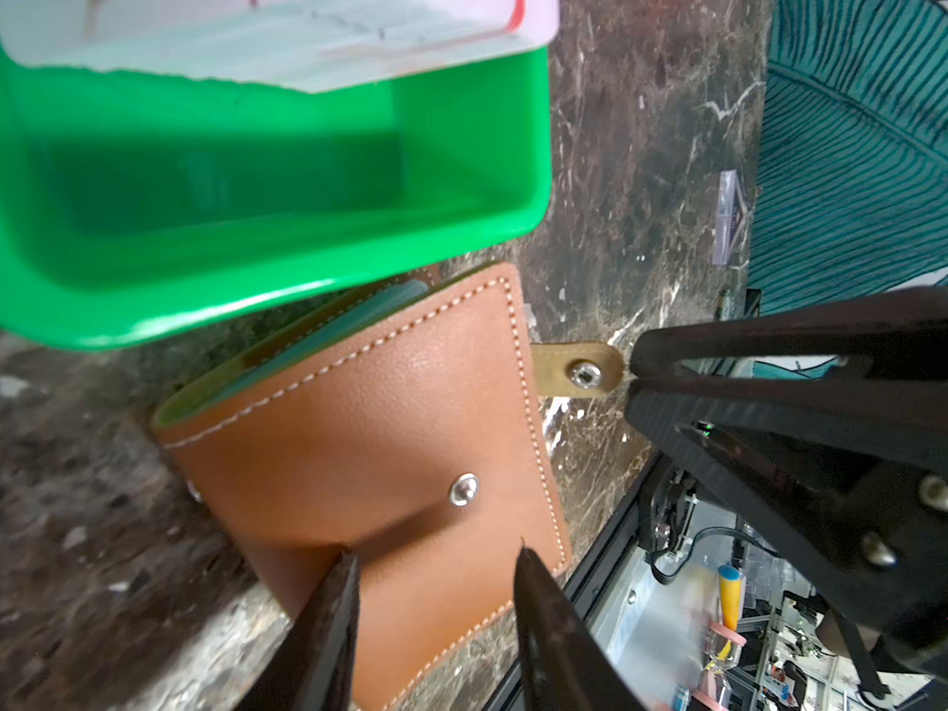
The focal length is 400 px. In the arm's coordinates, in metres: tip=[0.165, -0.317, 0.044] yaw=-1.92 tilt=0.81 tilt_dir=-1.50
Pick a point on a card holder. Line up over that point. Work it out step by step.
Card holder: at (367, 431)
Spot straight below the gripper: (407, 558)
Gap right in the image ≈ -0.011 m
Gap up in the image ≈ 0.034 m
Image right, in the arm's axes = (cos(yaw), sin(yaw)) = (cos(-1.92), sin(-1.92)) = (-0.342, -0.940)
Image up, in the arm's axes = (-sin(yaw), cos(yaw)) = (0.940, -0.342)
Move = gap right · image right + gap up · image up = -0.011 · (-0.342, -0.940) + 0.034 · (0.940, -0.342) = (0.036, -0.001) m
Goal = tip + move = (0.165, -0.317) + (0.036, -0.001) = (0.201, -0.318) m
Length of the move = √(0.036² + (-0.001)²) = 0.036 m
Already lined up (within 0.02 m)? 0.036 ≥ 0.02, so no
